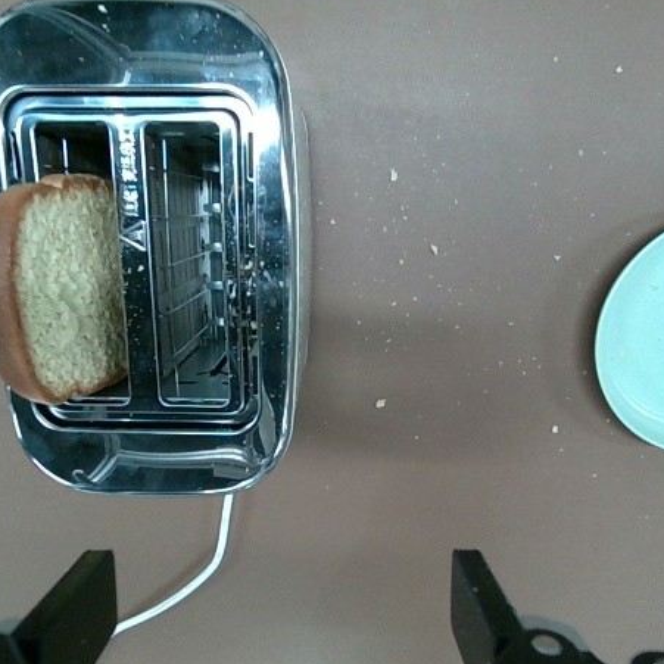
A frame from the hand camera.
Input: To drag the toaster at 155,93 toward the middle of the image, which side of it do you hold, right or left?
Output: Right
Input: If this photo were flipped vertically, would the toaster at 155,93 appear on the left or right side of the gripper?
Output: Left
